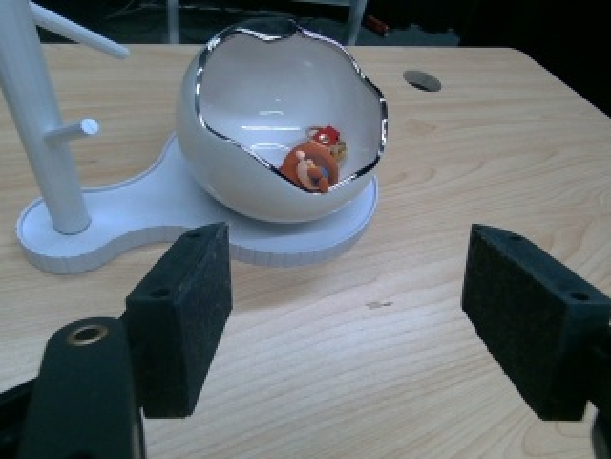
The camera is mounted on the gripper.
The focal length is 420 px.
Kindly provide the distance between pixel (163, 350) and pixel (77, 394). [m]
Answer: 0.019 meters
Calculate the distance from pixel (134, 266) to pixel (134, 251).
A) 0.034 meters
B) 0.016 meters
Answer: B)
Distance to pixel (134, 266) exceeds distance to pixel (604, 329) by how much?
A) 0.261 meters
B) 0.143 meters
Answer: A)
